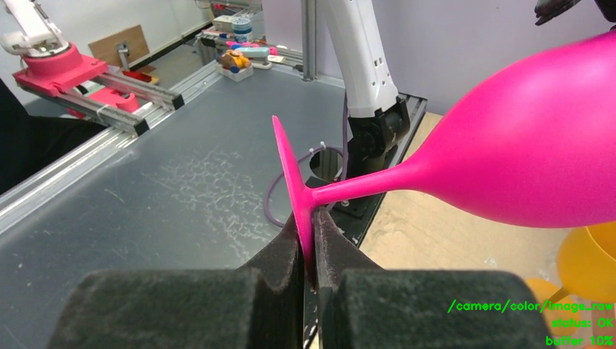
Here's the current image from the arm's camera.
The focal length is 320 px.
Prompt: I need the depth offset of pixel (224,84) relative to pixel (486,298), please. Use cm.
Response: 77.0 cm

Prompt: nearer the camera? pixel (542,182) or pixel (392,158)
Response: pixel (542,182)

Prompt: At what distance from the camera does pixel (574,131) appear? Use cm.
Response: 10.6 cm

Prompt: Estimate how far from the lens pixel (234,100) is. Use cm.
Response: 74.7 cm

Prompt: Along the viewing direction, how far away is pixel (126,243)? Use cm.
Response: 47.9 cm

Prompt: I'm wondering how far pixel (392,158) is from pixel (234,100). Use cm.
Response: 39.4 cm

